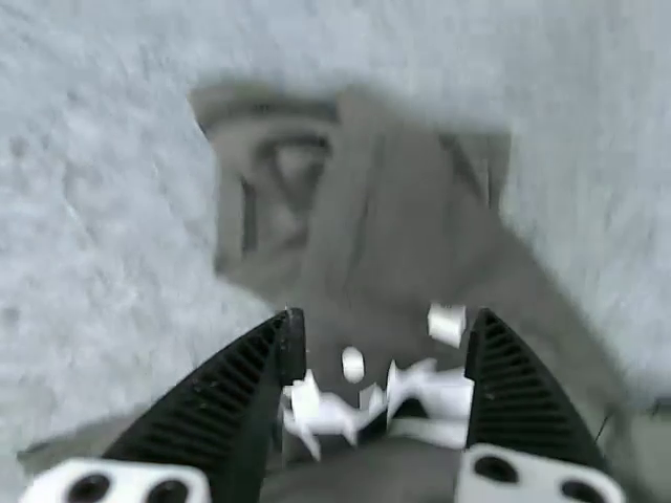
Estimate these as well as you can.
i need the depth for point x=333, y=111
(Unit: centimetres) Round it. ~21 cm.
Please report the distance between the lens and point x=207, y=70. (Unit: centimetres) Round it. ~19 cm.
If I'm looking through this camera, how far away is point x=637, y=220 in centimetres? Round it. ~23 cm.
